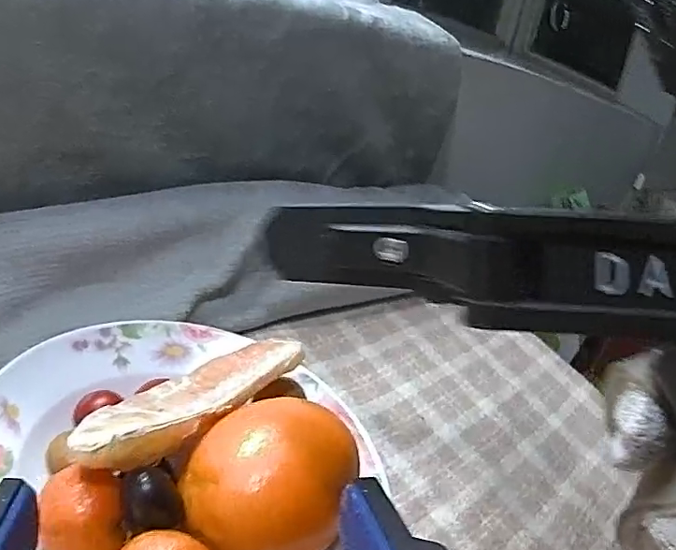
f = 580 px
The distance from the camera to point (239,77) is 0.315 m.
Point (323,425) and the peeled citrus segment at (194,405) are 0.048 m apart.
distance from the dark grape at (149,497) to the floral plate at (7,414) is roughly 0.083 m
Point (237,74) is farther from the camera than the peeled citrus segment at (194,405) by 0.114 m.
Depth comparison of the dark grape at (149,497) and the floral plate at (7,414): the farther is the floral plate.
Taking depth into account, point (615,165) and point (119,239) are 0.831 m apart.
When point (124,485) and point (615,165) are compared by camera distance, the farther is point (615,165).
